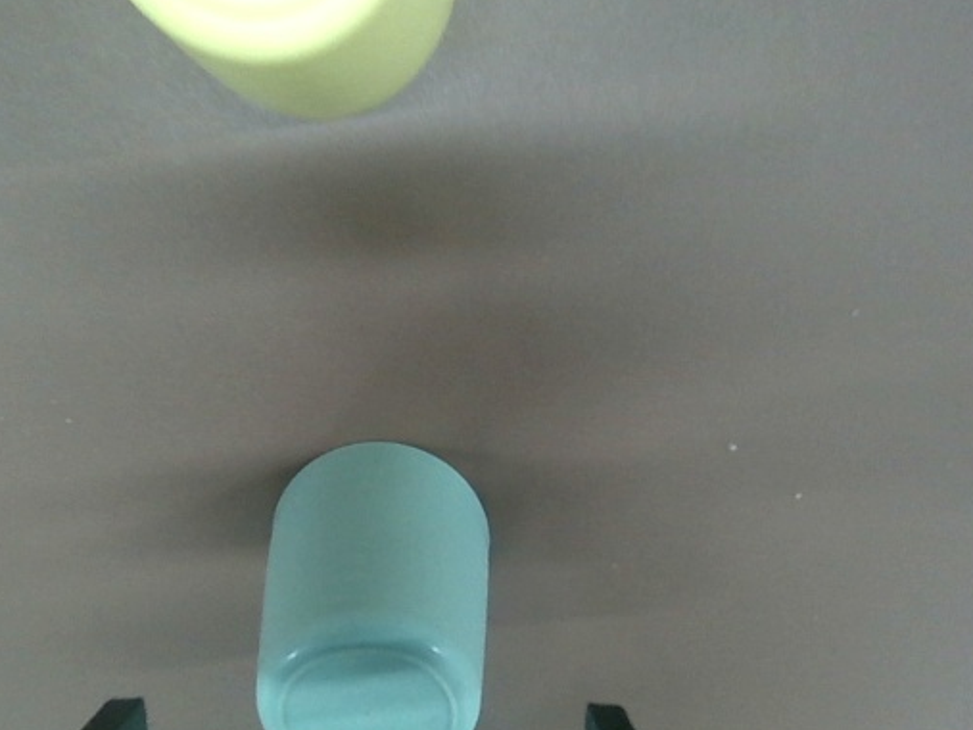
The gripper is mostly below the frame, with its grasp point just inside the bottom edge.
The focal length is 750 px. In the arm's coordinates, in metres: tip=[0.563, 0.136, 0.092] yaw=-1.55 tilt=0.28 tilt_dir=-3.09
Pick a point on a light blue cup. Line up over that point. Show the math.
Light blue cup: pixel (373, 625)
Where the gripper would land: (376, 677)
Gap right in the picture ≈ 0.000 m
Gap up in the picture ≈ 0.012 m
Picture right, in the arm's axes = (cos(yaw), sin(yaw)) = (cos(-1.55), sin(-1.55)) = (0.021, -1.000)
Picture up, in the arm's axes = (-sin(yaw), cos(yaw)) = (1.000, 0.021)
Move = gap right × picture right + gap up × picture up = 0.000 × (0.021, -1.000) + 0.012 × (1.000, 0.021) = (0.012, 0.000) m
Target = tip + move = (0.563, 0.136) + (0.012, 0.000) = (0.575, 0.136) m
Length of the move = √(0.012² + 0.000²) = 0.012 m
Lined up already (within 0.02 m)? 0.012 < 0.02, so yes
